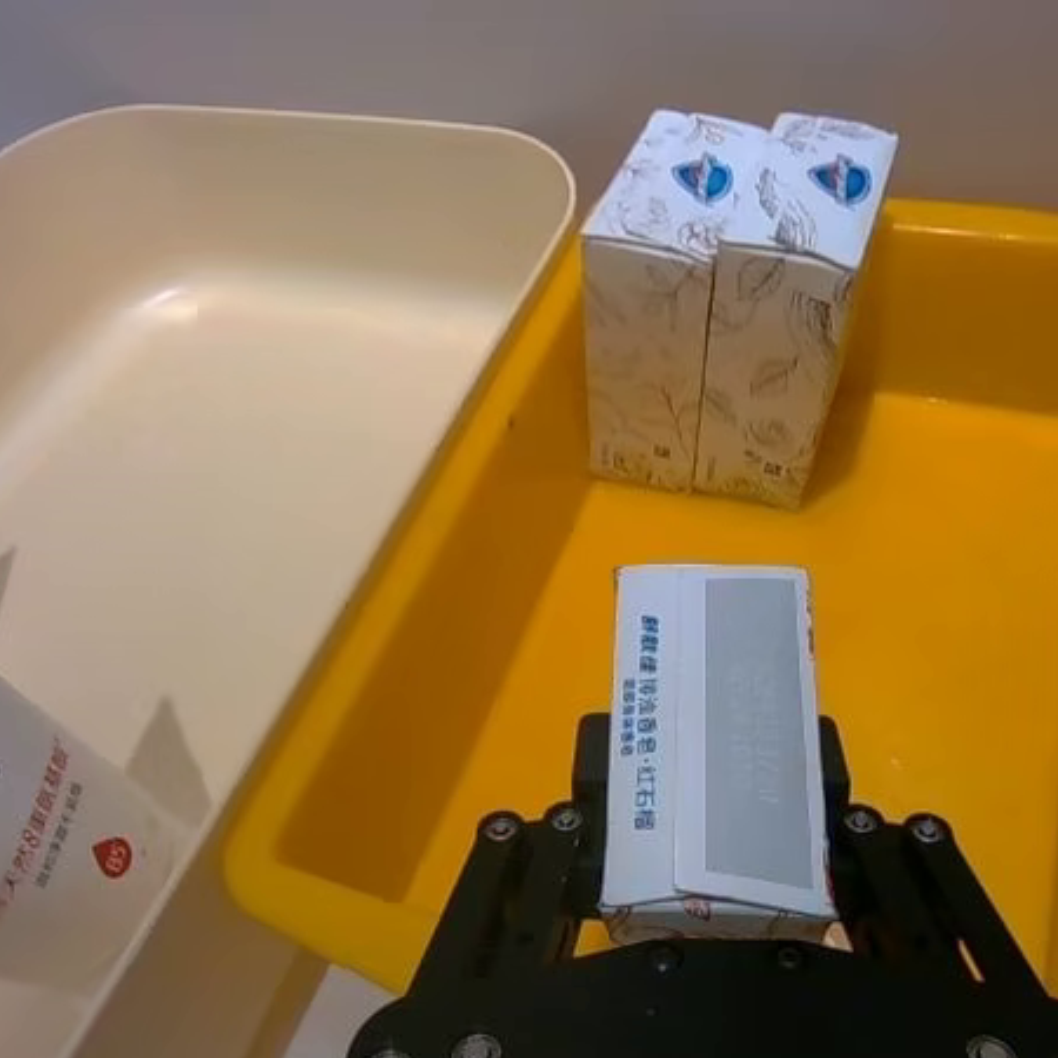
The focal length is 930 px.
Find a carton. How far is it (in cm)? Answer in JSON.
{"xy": [795, 240], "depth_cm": 22.2}
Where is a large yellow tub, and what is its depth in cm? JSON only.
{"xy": [993, 530], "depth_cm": 29.0}
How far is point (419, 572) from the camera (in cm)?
22.0
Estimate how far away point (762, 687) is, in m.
0.152
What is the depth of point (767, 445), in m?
0.277
